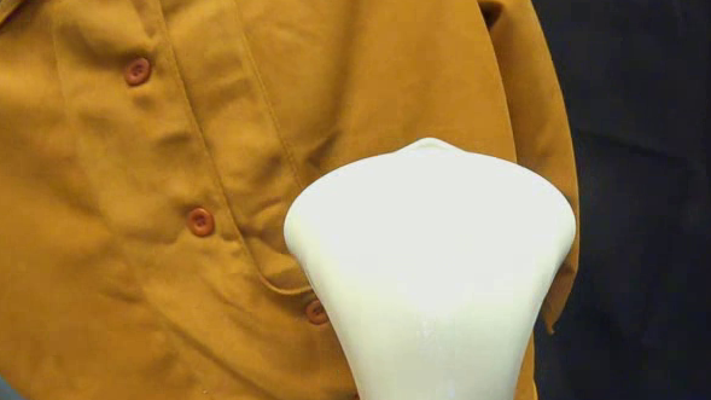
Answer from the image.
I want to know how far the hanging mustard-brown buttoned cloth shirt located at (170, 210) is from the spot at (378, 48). 0.135 m or so.
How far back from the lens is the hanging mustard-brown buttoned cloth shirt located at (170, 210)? 0.186 m or so.
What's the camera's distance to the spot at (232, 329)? About 0.197 m.
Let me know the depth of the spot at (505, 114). Approximately 0.204 m.
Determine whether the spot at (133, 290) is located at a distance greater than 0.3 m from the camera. No.
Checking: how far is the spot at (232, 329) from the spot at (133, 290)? About 0.063 m apart.
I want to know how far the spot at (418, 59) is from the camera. The depth is 0.195 m.
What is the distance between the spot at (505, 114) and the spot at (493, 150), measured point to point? It's about 0.025 m.
